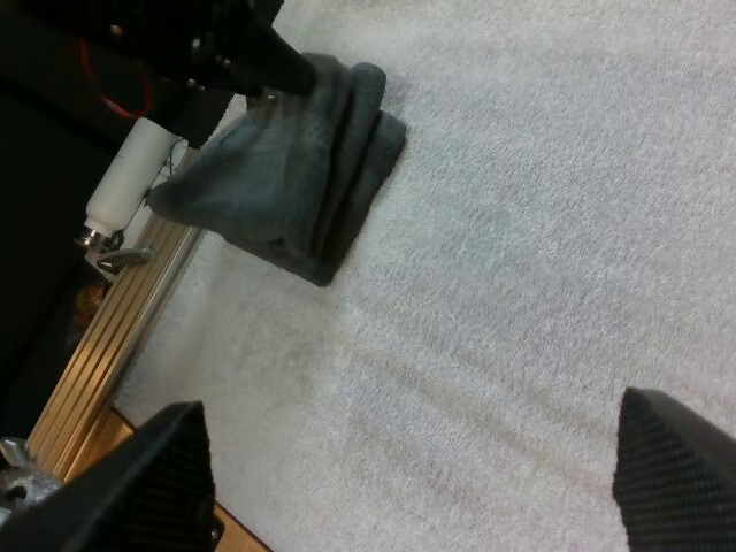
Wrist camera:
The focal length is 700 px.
In terms of distance to the camera, between the surface at column 45, row 204 and the surface at column 324, row 289 the larger belongs to the surface at column 45, row 204.
In terms of distance to the camera, between the surface at column 248, row 527 and the surface at column 475, row 415 the larger belongs to the surface at column 248, row 527.
In terms of distance to the camera, between the surface at column 711, row 491 and the surface at column 434, row 259 the larger belongs to the surface at column 434, row 259.
The distance from the camera to the surface at column 29, row 409 comes out to 133 cm.
